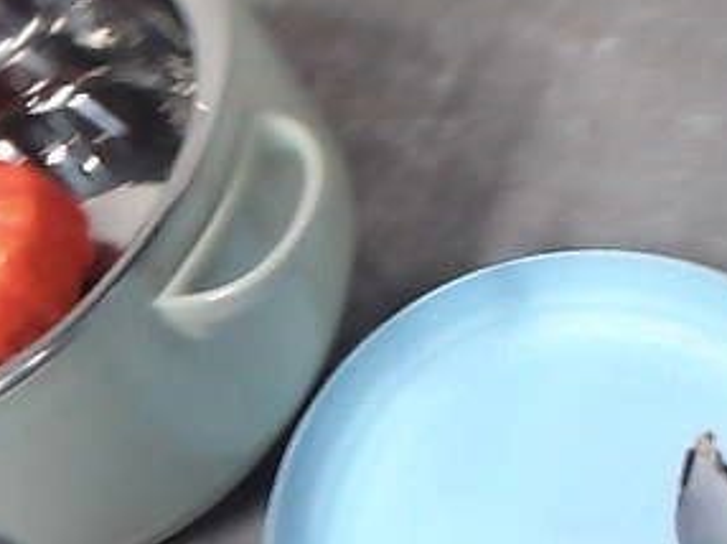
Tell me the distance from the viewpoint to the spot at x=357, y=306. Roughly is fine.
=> 448 mm
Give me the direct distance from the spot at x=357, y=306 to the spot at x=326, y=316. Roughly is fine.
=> 50 mm
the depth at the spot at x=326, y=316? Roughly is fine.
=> 399 mm
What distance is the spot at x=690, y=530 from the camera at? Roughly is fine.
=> 131 mm
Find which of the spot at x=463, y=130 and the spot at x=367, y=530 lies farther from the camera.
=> the spot at x=463, y=130
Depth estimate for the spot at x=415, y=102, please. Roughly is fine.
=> 490 mm
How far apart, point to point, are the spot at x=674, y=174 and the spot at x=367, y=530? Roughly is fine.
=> 173 mm
